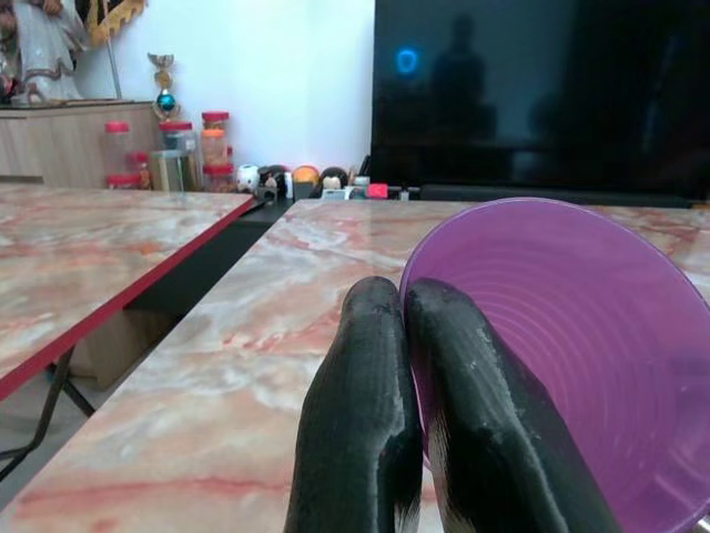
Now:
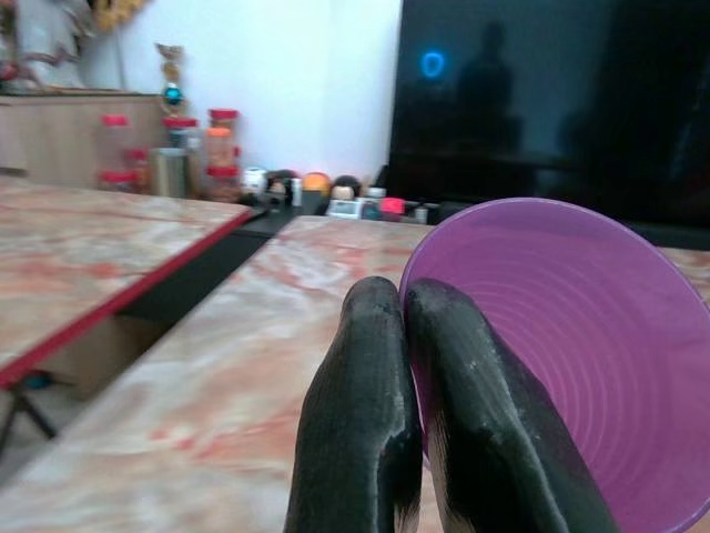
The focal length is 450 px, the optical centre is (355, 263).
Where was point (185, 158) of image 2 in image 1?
[185, 159]
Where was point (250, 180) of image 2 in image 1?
[244, 176]
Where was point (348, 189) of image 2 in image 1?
[336, 179]
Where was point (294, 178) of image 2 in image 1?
[285, 172]
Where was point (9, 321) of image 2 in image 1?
[82, 286]
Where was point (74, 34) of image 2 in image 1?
[70, 50]
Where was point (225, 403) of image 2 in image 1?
[266, 325]
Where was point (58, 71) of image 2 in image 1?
[58, 85]
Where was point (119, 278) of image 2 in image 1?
[158, 253]
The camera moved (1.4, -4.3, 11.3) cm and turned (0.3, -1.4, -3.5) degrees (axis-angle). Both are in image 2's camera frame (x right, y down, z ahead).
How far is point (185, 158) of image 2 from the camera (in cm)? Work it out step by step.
In image 1: (185, 159)
Lens distortion: small
With the camera's turn undone = (185, 159) rotated by (-0.3, 1.4, 3.5) degrees = (204, 153)
Parallax in x = 204 - 185 = 19 px
Pixels from centre = 204 - 355 = -151 px
Depth = (focal length * move right - pixels from centre * move ahead) / parallax = (450 * 1.4 - (-151) * 11.3) / 19 = (630 - (-1706.3)) / 19 = 2336.3 / 19 = 123.0 cm
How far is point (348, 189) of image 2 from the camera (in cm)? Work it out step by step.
In image 1: (336, 179)
Lens distortion: small
With the camera's turn undone = (336, 179) rotated by (-0.3, 1.4, 3.5) degrees = (352, 181)
Parallax in y = 181 - 189 = -8 px, too small to triangulate
Depth: about 140.0 cm
